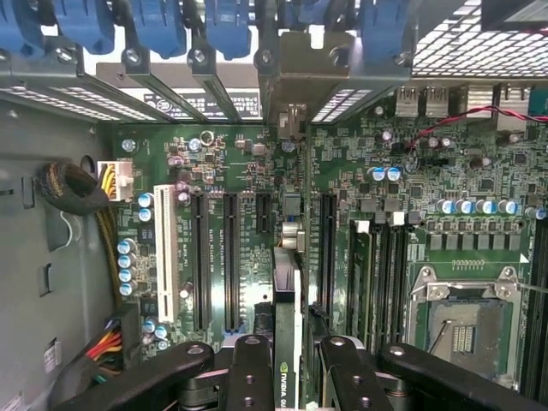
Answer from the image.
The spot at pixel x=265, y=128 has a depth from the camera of 8.4 inches.
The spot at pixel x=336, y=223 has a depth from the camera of 8.6 inches.
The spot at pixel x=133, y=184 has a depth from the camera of 8.4 inches.
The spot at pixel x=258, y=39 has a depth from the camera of 3.9 inches.
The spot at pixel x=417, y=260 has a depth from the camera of 8.8 inches.
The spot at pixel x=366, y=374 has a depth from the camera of 3.4 inches.
